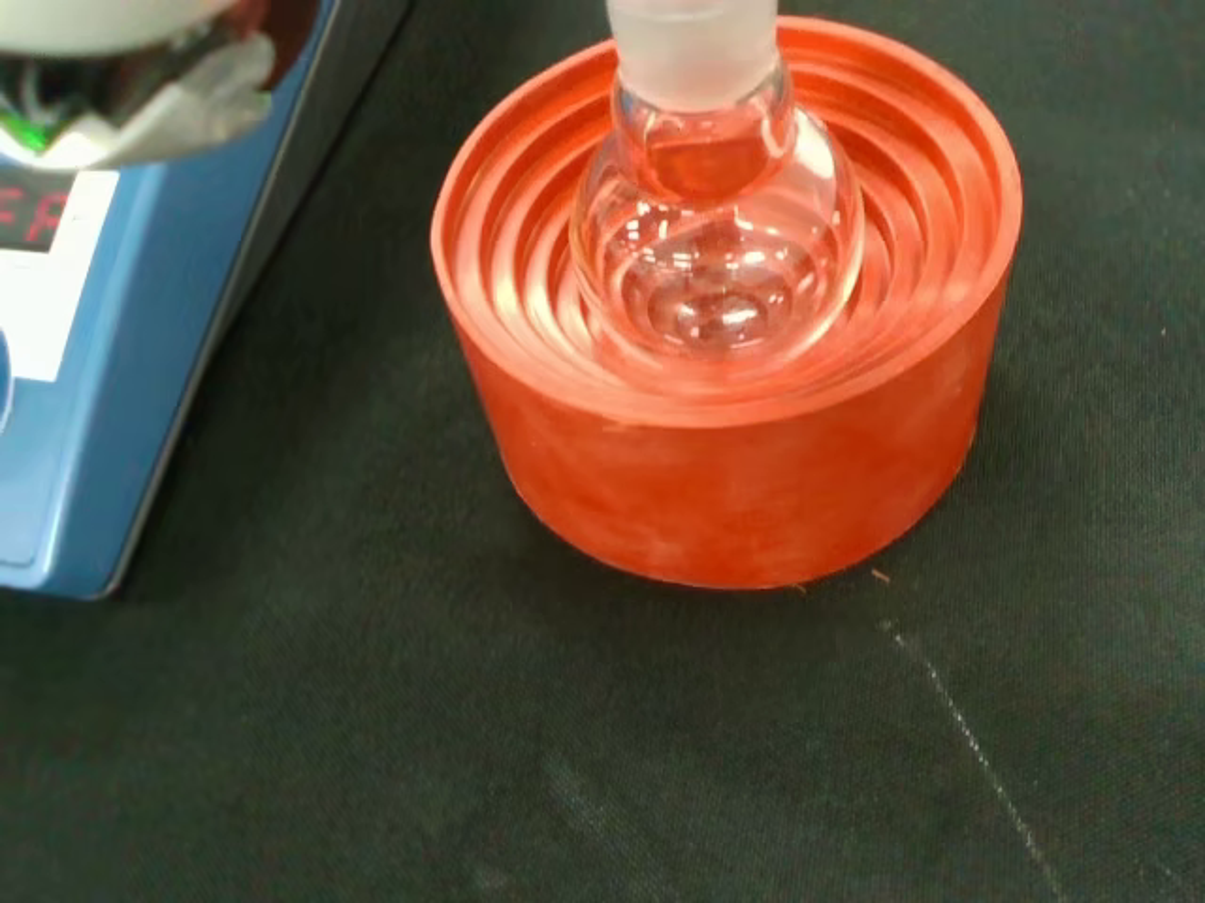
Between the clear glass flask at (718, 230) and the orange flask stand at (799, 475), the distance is 0.040 m.
